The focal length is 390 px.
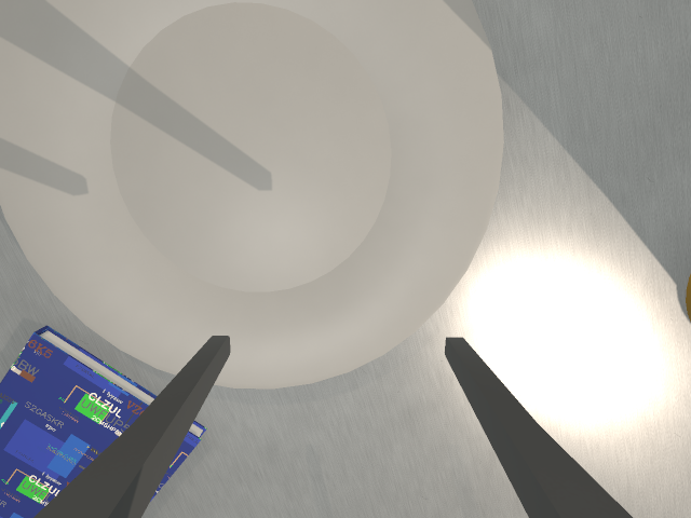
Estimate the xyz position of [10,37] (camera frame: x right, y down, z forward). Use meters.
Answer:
(-0.160, -0.106, 0.184)

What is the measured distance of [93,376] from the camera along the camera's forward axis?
0.759 feet

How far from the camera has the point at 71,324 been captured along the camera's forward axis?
23.6cm

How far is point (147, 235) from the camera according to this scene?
219 millimetres

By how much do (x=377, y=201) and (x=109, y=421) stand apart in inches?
8.37

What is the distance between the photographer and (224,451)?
25.8 centimetres

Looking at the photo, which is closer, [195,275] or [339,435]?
[195,275]

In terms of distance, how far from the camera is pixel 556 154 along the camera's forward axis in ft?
0.706

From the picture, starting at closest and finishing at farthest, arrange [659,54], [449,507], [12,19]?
[12,19]
[659,54]
[449,507]

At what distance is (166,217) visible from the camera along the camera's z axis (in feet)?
0.712

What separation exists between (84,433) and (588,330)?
1.053ft

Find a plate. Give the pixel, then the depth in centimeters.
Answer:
[249, 172], 21.2 centimeters

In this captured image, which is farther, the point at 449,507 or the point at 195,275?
the point at 449,507

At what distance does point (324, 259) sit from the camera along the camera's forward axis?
22.4cm

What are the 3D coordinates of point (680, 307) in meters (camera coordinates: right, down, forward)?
(0.206, 0.030, 0.237)

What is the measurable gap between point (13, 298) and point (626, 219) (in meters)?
0.366

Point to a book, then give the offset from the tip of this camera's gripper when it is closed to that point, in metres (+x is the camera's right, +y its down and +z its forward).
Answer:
(63,420), offset (-0.172, 0.068, 0.095)

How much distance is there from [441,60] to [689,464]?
31.3 centimetres

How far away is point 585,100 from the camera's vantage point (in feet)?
0.685
